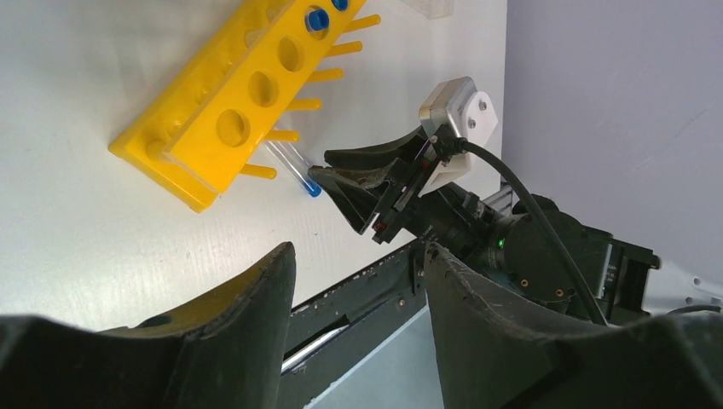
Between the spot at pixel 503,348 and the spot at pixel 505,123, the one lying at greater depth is the spot at pixel 505,123.
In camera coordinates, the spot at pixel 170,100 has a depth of 25.3 cm.
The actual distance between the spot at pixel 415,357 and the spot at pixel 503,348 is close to 58.1 cm.
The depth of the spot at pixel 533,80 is 73.4 cm.
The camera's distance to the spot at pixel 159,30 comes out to 25.3 cm.
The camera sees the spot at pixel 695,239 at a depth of 63.8 cm.
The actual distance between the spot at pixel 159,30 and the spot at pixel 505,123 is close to 70.6 cm.
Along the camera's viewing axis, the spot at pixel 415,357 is 59.9 cm out.
